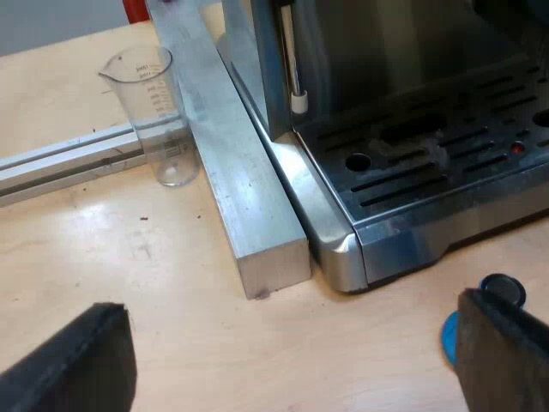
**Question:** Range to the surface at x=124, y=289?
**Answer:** 40.3 cm.

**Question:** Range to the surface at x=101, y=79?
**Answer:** 59.5 cm.

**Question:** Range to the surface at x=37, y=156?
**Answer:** 47.5 cm.

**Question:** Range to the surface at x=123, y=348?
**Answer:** 11.3 cm.

